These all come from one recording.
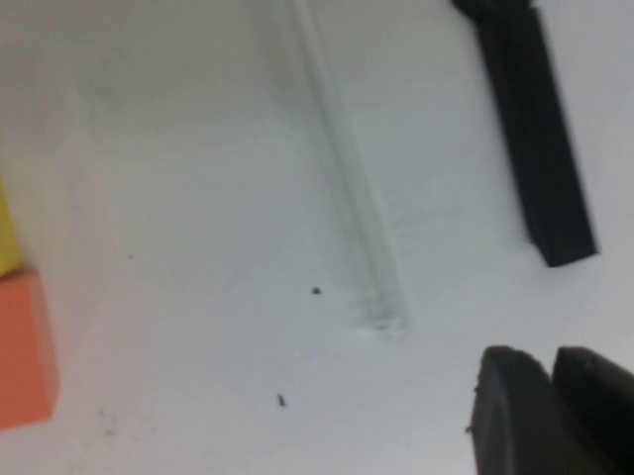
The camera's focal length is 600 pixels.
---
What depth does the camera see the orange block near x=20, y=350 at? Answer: 17.0 cm.
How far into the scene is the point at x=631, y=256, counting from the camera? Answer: 24.6 cm.
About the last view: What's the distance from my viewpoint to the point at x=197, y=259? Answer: 20.7 cm.
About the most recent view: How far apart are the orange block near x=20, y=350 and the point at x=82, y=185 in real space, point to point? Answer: 5.7 cm.
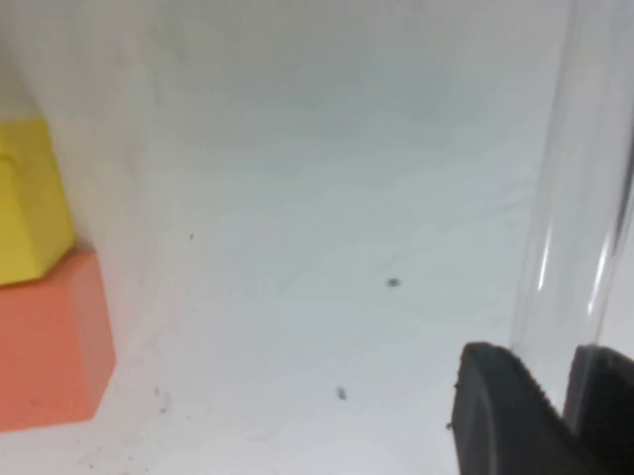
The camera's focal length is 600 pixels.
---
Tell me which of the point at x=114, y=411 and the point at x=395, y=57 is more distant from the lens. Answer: The point at x=114, y=411.
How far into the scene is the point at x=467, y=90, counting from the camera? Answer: 18.0 cm.
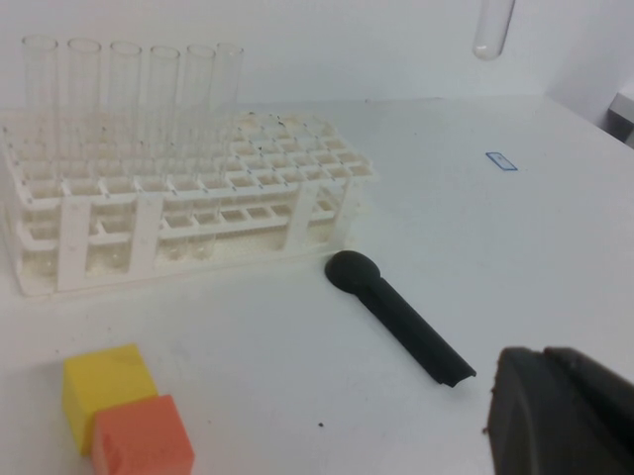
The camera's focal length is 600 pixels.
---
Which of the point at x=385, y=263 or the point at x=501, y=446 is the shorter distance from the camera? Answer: The point at x=501, y=446.
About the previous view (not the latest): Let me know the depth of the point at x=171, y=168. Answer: 18.1 cm.
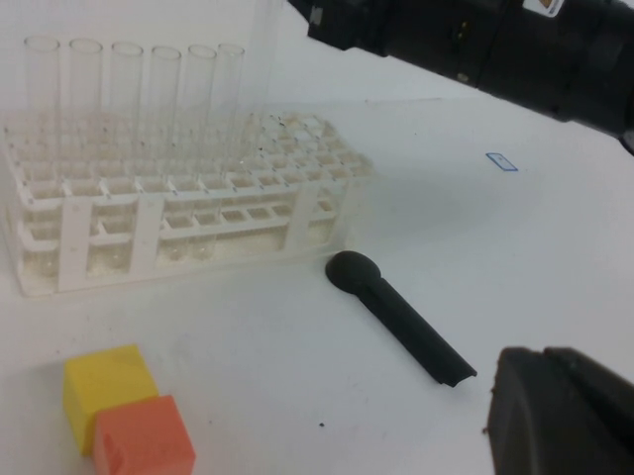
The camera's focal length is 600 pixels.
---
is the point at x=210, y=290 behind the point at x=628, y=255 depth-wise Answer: No.
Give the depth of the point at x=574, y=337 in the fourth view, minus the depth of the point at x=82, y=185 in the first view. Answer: 25.5 cm.
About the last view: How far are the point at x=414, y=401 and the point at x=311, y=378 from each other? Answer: 6.5 cm.
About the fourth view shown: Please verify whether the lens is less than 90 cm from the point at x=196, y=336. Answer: Yes.
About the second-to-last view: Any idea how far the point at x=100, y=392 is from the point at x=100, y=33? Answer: 37.3 cm.
